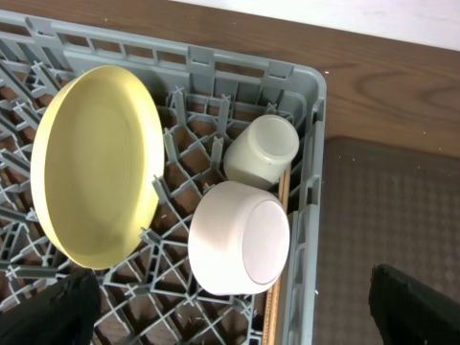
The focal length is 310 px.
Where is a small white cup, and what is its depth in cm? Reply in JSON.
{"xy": [239, 231], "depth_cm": 27.3}
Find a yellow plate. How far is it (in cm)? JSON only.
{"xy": [98, 144], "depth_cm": 29.3}
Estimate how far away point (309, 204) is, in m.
0.32
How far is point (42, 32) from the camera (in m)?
0.37
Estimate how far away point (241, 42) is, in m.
0.49
